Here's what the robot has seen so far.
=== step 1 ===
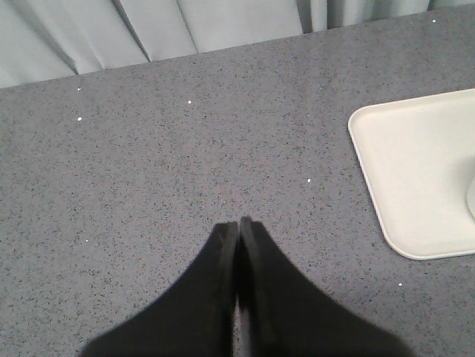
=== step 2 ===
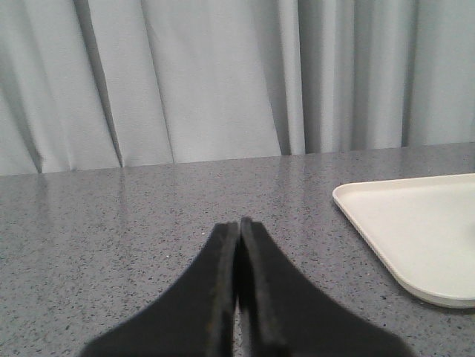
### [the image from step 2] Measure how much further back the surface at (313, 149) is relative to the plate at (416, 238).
33.7 cm

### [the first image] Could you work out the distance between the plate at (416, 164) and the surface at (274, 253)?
41.5 cm

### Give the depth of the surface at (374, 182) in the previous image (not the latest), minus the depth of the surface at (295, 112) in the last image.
-18.2 cm

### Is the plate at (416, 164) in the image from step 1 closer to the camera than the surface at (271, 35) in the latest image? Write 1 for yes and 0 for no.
1

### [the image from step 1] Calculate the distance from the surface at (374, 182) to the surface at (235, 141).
19.6 cm

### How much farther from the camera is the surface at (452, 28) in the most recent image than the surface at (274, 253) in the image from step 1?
51.0 cm

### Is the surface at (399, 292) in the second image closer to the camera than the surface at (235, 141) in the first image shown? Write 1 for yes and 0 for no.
1

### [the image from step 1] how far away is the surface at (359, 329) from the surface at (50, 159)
59.2 cm

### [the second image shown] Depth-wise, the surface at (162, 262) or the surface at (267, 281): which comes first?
The surface at (267, 281)

